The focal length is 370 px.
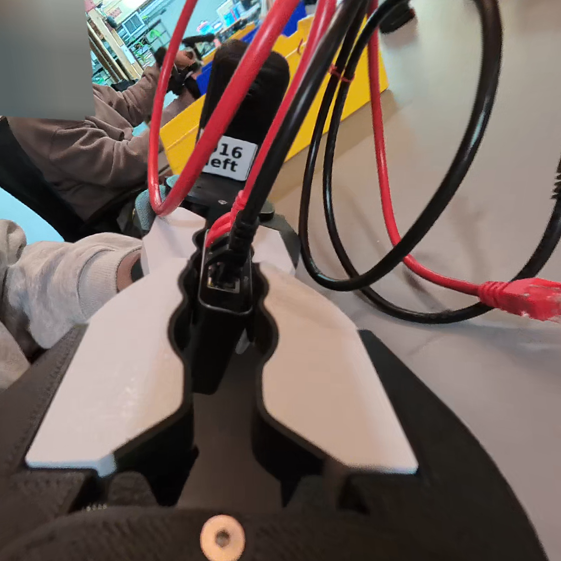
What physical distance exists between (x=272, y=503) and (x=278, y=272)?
121 mm

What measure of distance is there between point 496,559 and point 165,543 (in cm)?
4.7

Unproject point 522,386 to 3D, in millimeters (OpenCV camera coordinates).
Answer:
(96, 44, 169)

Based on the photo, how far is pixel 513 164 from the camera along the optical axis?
0.892ft

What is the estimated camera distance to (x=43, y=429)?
0.204 feet

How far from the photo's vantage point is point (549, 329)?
0.181 metres

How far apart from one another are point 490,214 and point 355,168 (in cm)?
15.7

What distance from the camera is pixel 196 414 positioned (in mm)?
238

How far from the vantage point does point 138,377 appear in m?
0.076

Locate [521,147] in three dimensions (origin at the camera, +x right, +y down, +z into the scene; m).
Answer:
(0.158, -0.089, 0.281)

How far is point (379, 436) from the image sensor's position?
7.3 cm

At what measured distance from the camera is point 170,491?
0.663 ft

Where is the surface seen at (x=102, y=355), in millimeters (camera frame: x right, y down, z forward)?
(-42, 18, 79)

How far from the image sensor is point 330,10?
0.116 m

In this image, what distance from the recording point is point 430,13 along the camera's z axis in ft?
2.045

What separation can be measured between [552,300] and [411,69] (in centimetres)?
43.3
